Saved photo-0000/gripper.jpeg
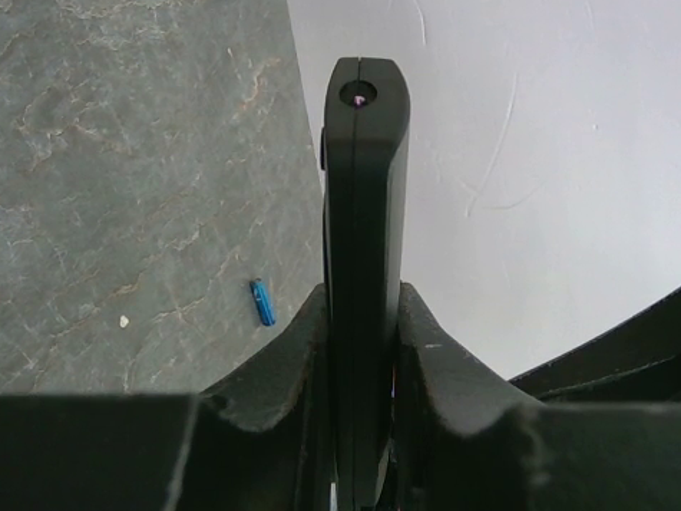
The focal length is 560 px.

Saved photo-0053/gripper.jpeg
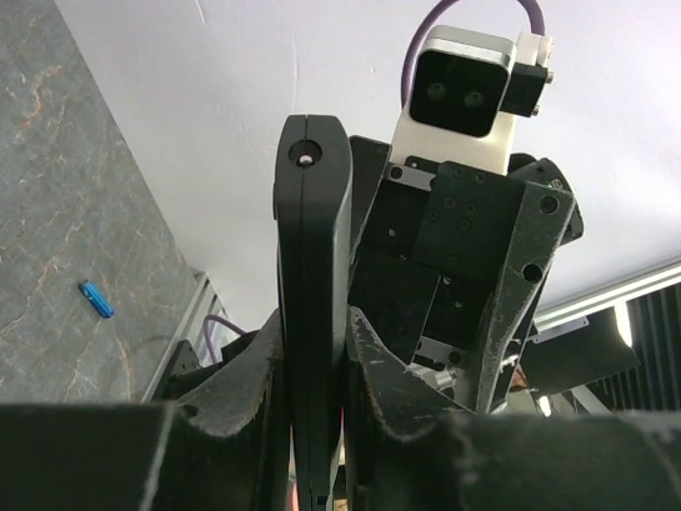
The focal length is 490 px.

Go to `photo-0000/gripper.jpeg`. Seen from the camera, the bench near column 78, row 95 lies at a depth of 29 cm.
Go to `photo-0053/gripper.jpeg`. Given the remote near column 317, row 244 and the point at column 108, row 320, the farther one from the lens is the point at column 108, row 320.
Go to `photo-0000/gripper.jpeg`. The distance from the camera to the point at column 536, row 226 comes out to 75 cm.
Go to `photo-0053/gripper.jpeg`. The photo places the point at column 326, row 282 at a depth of 9 cm.
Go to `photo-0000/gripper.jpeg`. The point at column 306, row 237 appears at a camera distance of 65 cm.
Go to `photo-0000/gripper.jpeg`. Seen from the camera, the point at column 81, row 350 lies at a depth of 27 cm.
